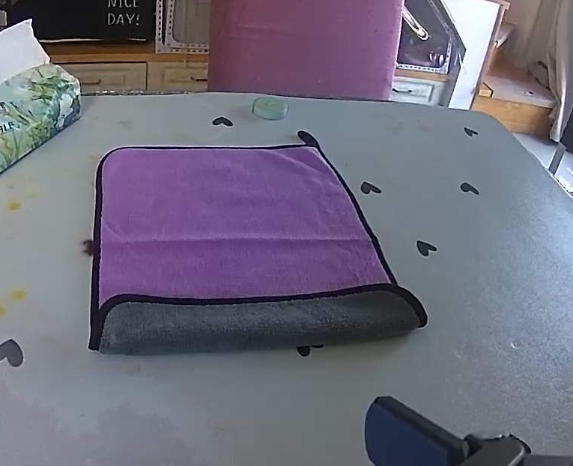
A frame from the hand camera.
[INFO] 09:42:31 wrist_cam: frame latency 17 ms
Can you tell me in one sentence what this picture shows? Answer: A purple cloth with a dark edge lies on a pale table patterned with dark hearts, its near edge folded over to show a grey underside, with a small green disc behind it and a pink chair back beyond.
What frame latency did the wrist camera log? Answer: 17 ms
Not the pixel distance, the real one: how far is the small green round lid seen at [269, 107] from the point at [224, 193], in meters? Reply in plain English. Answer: Measured in 3D, the distance from the small green round lid seen at [269, 107] to the point at [224, 193] is 0.254 meters.
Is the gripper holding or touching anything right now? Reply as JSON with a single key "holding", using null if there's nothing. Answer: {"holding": null}
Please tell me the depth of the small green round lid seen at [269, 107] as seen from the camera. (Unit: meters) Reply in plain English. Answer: The camera's distance to the small green round lid seen at [269, 107] comes out to 0.829 meters.
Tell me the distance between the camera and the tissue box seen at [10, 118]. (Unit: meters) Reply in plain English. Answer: The estimated depth of the tissue box seen at [10, 118] from the camera is 0.575 meters.
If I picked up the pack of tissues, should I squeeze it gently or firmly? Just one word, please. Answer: Gently
